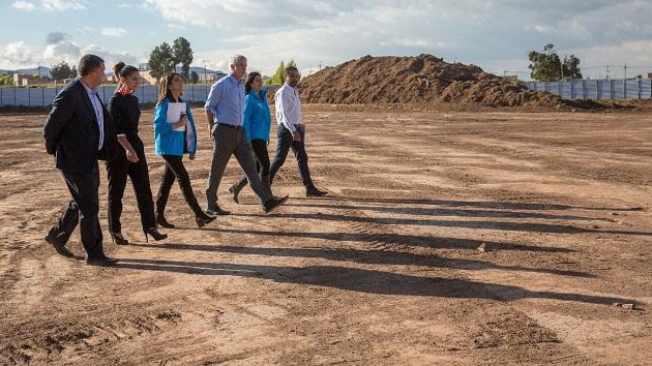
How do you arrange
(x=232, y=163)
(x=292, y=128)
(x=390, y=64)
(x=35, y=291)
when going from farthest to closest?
(x=390, y=64) → (x=232, y=163) → (x=292, y=128) → (x=35, y=291)

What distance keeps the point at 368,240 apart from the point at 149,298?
106 inches

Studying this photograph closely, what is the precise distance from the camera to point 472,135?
22.6m

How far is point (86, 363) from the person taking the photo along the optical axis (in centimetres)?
431

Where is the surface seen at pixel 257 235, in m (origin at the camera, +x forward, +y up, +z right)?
(7.96, -0.57, -0.75)

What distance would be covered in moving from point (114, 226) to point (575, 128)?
66.5 ft

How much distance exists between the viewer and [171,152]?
314 inches

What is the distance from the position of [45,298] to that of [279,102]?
5027mm

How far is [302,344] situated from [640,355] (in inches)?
78.8

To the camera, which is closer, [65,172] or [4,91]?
[65,172]

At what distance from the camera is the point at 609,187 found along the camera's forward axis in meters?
11.3

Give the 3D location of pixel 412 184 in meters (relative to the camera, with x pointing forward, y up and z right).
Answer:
(11.93, -0.03, 1.42)

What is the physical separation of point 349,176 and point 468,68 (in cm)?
3806

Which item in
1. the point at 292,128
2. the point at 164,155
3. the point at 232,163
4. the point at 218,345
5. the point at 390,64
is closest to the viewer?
the point at 218,345

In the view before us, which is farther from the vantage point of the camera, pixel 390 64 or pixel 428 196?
pixel 390 64

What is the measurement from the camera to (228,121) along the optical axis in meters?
8.55

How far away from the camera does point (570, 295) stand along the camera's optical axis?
5.52 m

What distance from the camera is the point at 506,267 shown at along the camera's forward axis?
6.44 metres

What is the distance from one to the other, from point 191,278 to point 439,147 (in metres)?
13.4

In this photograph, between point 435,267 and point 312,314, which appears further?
point 435,267

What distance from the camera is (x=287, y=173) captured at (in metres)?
13.4

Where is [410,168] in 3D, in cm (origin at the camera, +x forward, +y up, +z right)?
(1425, 29, 165)

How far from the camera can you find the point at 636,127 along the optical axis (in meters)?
24.6
